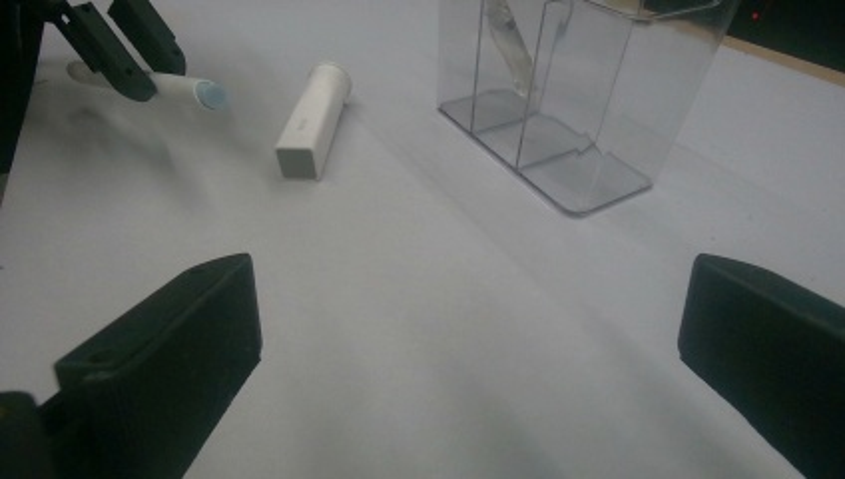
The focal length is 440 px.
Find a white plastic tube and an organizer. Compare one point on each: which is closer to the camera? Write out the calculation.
White plastic tube: pixel (303, 144), depth ≈ 20.3 cm
Organizer: pixel (570, 74), depth ≈ 16.9 cm
Depths: 16.9 < 20.3
Closer: organizer
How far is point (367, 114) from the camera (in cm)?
26.9
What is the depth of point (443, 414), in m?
0.131
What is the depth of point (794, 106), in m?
0.288
